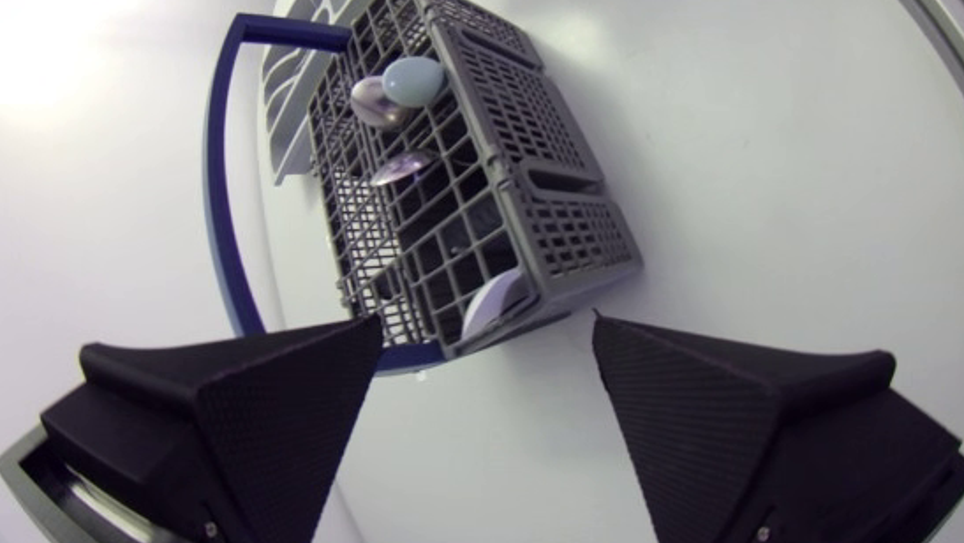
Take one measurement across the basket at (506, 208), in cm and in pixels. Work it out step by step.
Physical size ≈ 17.6 cm
Opposite edges: (328, 218), (565, 104)
Size in pixels = √((565 - 328)² + (218 - 104)²) = 263 px
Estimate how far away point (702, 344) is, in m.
0.065
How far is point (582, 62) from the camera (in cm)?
26.3
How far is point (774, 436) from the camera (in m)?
0.038
